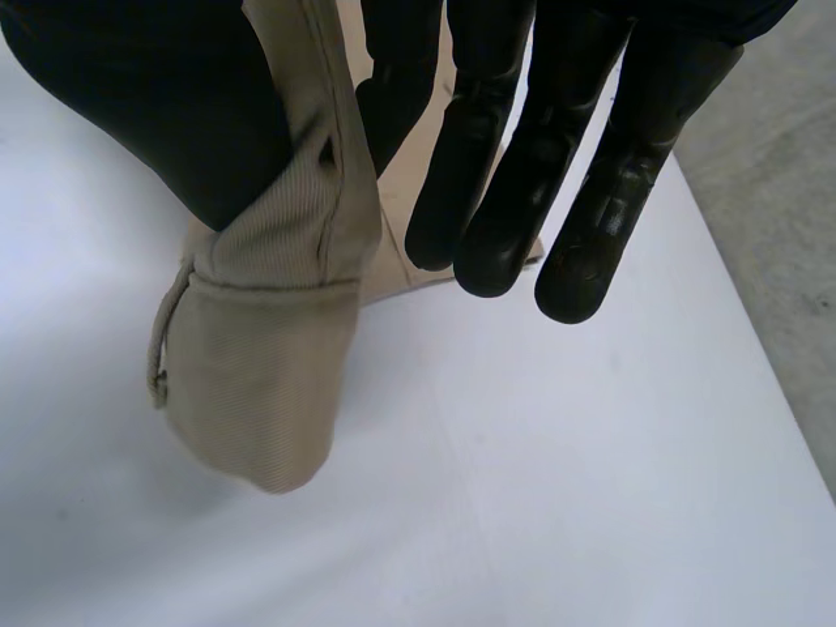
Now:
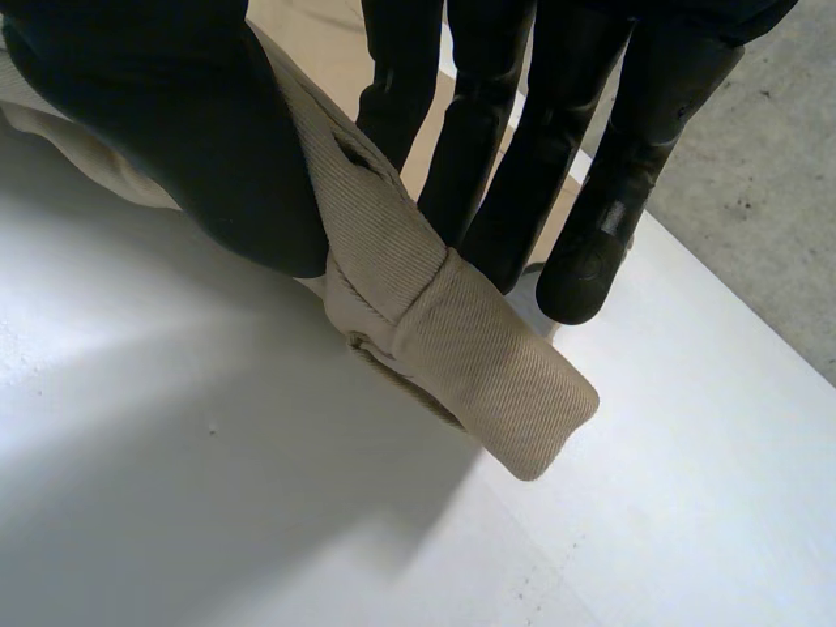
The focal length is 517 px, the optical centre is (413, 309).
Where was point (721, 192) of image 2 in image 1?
[805, 282]
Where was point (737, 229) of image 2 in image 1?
[804, 321]
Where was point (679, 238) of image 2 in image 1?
[747, 308]
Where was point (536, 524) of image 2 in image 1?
[479, 499]
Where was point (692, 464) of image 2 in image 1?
[626, 504]
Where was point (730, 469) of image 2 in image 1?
[659, 520]
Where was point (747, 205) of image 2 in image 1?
[824, 304]
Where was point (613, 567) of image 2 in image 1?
[520, 545]
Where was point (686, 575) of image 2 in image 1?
[573, 572]
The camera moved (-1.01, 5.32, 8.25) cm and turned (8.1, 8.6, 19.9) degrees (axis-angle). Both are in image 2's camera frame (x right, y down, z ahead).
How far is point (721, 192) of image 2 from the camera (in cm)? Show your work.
Same point in image 1: (805, 282)
Lens distortion: small
Without the rotation = (805, 282) rotated by (-8.1, -8.6, -19.9) degrees = (675, 247)
Parallax in y = 247 - 192 = 55 px
Pixels from centre = 247 - 309 = -62 px
Depth = (focal length * move down - pixels from centre * move ahead) / parallax = (517 * 5.32 - (-62) * 8.25) / 55 = (2750.44 - (-511.5)) / 55 = 3261.94 / 55 = 59.3 cm
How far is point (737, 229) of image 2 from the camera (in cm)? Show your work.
Same point in image 1: (804, 321)
Lens distortion: small
Without the rotation = (804, 321) rotated by (-8.1, -8.6, -19.9) degrees = (689, 280)
Parallax in y = 280 - 229 = 51 px
Pixels from centre = 280 - 309 = -29 px
Depth = (focal length * move down - pixels from centre * move ahead) / parallax = (517 * 5.32 - (-29) * 8.25) / 51 = (2750.44 - (-239.25)) / 51 = 2989.69 / 51 = 58.6 cm
